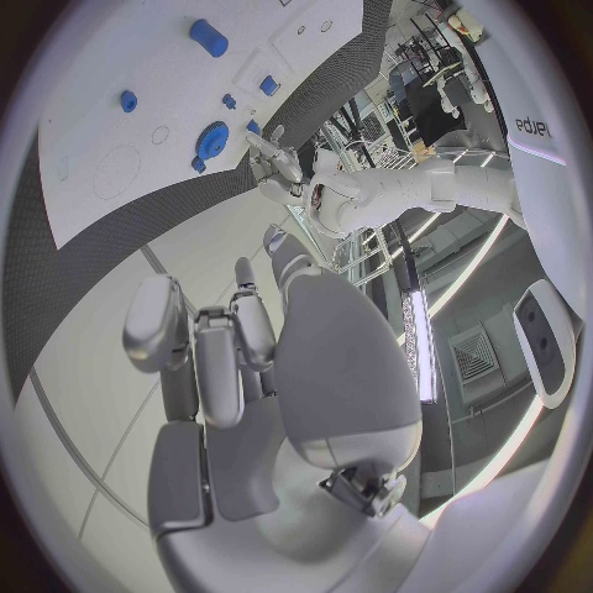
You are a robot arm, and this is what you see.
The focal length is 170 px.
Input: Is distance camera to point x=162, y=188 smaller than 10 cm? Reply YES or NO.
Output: NO
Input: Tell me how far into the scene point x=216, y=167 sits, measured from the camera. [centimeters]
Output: Somewhere near 30.7 cm.
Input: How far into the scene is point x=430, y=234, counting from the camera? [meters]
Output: I'd say 3.005 m.
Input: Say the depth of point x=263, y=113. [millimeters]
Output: Approximately 255 mm.
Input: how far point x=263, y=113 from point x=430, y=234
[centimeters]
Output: The distance is about 441.0 cm.
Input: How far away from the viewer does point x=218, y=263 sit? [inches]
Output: Roughly 42.8 in from the viewpoint.
